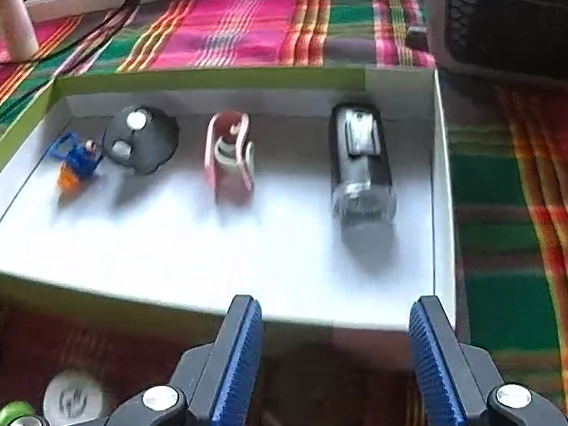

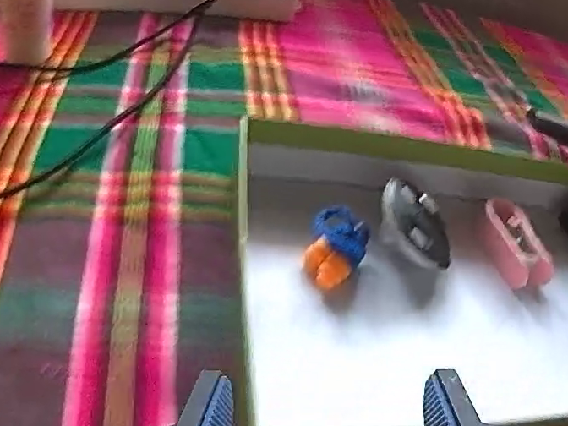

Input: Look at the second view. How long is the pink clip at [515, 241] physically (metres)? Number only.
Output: 0.050
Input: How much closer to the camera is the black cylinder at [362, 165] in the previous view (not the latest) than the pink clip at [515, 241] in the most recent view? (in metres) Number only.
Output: 0.043
